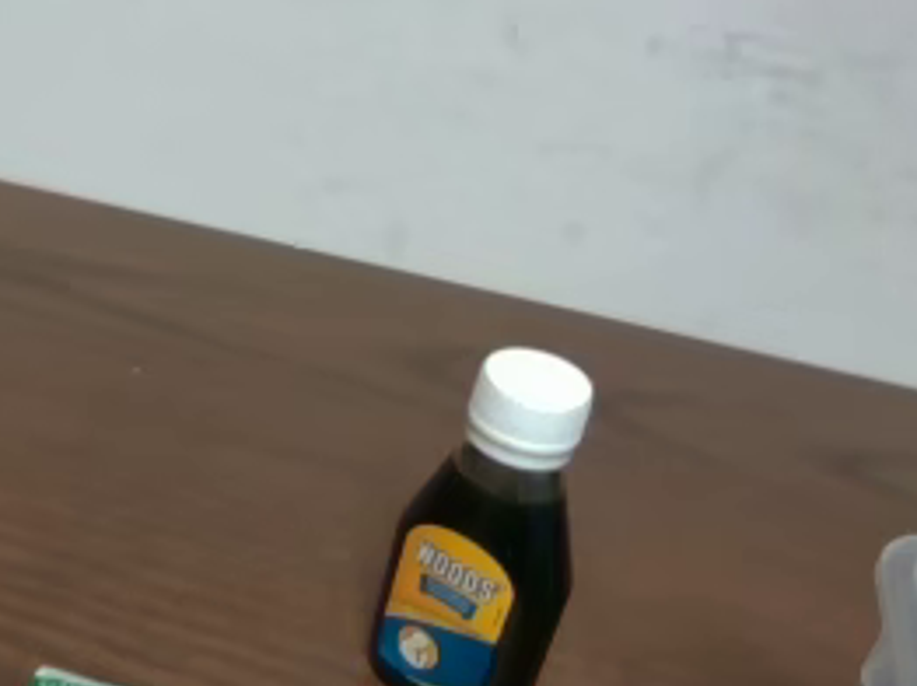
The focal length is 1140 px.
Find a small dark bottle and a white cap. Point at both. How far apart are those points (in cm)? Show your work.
Small dark bottle: at (477, 589), depth: about 31.5 cm
White cap: at (523, 418), depth: about 29.0 cm
Offset across the image: about 4.8 cm
Depth offset = 31.5 - 29.0 = 2.5 cm
Straight-line distance = sqrt(offset across the image^2 + depth offset^2) = sqrt(4.8^2 + 2.5^2) = 5.4 cm
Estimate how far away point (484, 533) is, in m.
0.31
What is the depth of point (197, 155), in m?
0.61
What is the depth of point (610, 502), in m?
0.46
